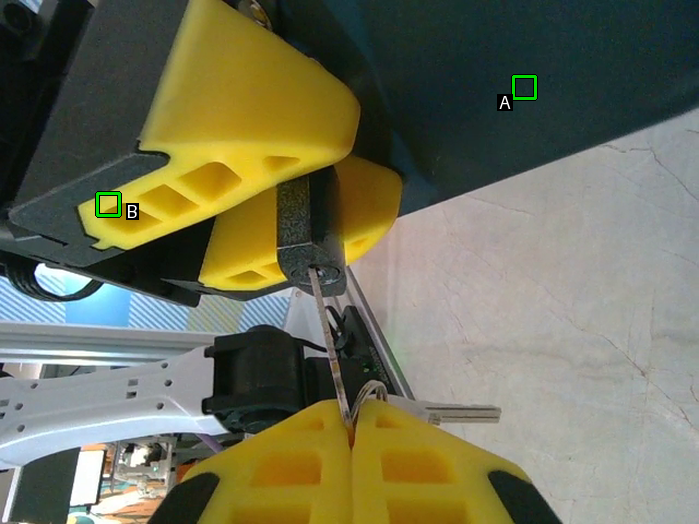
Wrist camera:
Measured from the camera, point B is 9 cm away.
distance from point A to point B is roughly 8 cm
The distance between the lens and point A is 7 cm.
